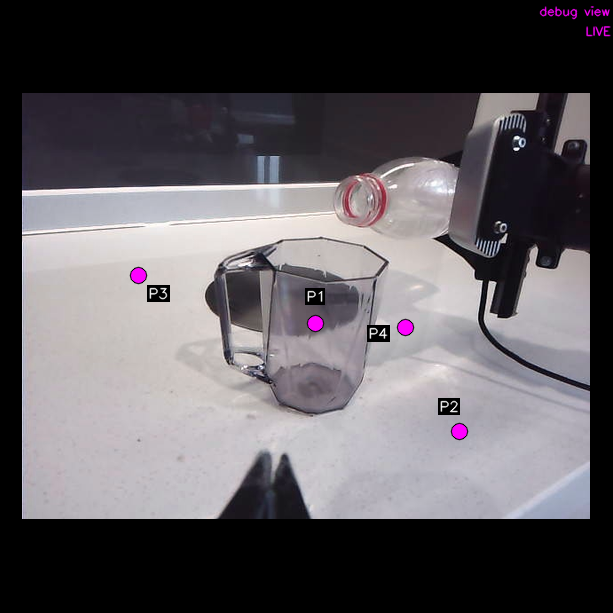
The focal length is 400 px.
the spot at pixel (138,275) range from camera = 457 millimeters
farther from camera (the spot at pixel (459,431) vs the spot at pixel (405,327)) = the spot at pixel (405,327)
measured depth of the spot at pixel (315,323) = 242 millimeters
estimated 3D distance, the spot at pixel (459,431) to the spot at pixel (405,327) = 141 millimeters
